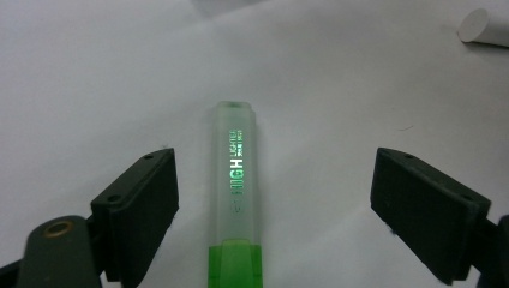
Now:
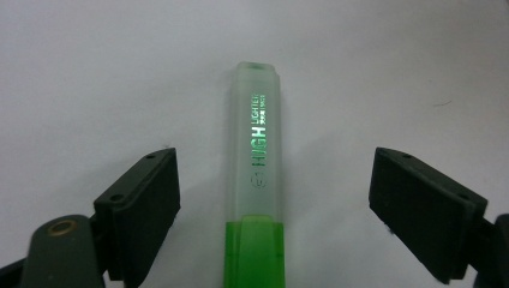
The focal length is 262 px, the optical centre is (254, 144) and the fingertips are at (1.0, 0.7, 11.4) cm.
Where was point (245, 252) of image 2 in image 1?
[225, 275]
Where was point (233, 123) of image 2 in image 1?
[214, 156]
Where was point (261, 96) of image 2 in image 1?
[238, 131]
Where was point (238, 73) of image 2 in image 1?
[218, 111]
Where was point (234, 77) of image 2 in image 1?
[215, 114]
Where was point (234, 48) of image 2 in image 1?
[215, 89]
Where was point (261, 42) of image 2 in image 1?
[239, 82]
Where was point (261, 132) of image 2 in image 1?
[238, 164]
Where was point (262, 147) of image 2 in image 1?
[239, 176]
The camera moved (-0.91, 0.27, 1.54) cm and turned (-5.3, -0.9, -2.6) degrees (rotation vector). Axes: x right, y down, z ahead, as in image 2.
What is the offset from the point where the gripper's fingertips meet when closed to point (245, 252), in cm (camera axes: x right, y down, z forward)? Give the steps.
Same point in image 1: (225, 275)
Lens distortion: small
Without the rotation = (225, 275) rotated by (5.3, 0.9, 2.6) degrees = (225, 245)
Disparity in x = 225 - 245 = -20 px
Pixels from centre = 225 - 254 = -29 px
Depth = (focal length * move right - pixels from centre * move ahead) / disparity = (262 * (-0.91) - (-29) * 1.54) / (-20) = (-238.42 - (-44.66)) / (-20) = -193.76 / (-20) = 9.7 cm
Right of the camera = (x - centre x) * depth / focal length = (245 - 254) * 9.7 / 262 = -0.3 cm
Down from the camera = (y - centre y) * depth / focal length = (252 - 144) * 9.7 / 262 = 4.0 cm
Offset = (right, down, depth) - fingertips = (-0.3, 4.0, 9.7) - (1.0, 0.7, 11.4) = (-1.3, 3.3, -1.7) cm
Would closing now pinch that exact spot? no
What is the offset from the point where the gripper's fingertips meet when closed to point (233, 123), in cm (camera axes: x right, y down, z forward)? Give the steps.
Same point in image 1: (214, 156)
Lens distortion: small
Without the rotation = (214, 156) rotated by (5.3, 0.9, 2.6) degrees = (218, 130)
Disparity in x = 218 - 233 = -15 px
Pixels from centre = 218 - 254 = -36 px
Depth = (focal length * move right - pixels from centre * move ahead) / disparity = (262 * (-0.91) - (-36) * 1.54) / (-15) = (-238.42 - (-55.44)) / (-15) = -182.98 / (-15) = 12.2 cm
Right of the camera = (x - centre x) * depth / focal length = (233 - 254) * 12.2 / 262 = -1.0 cm
Down from the camera = (y - centre y) * depth / focal length = (123 - 144) * 12.2 / 262 = -1.0 cm
Offset = (right, down, depth) - fingertips = (-1.0, -1.0, 12.2) - (1.0, 0.7, 11.4) = (-2.0, -1.7, 0.8) cm
Would closing now pinch that exact spot? maybe
